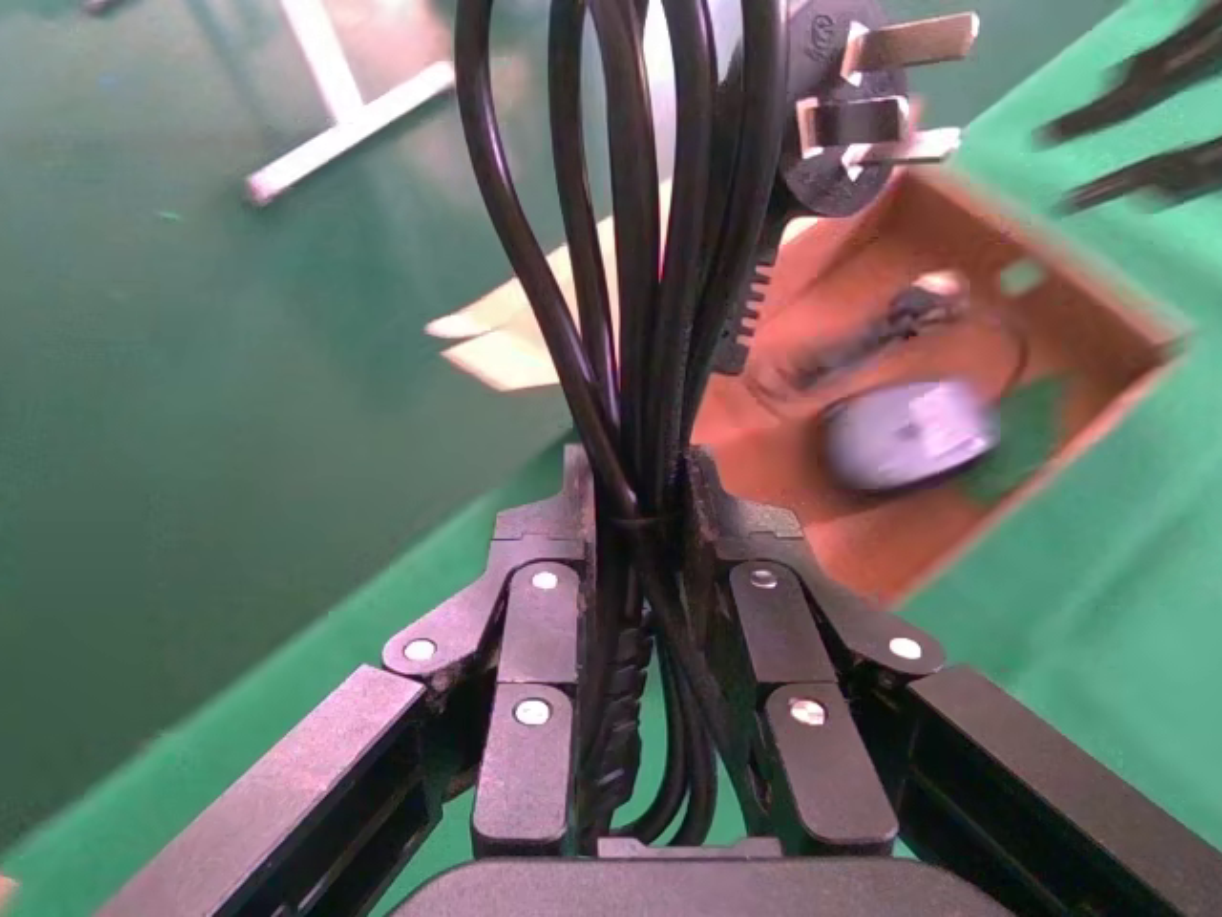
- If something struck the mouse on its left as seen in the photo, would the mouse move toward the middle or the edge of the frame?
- the edge
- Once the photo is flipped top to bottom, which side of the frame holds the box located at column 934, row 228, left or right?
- right
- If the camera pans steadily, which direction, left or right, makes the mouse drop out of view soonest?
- left
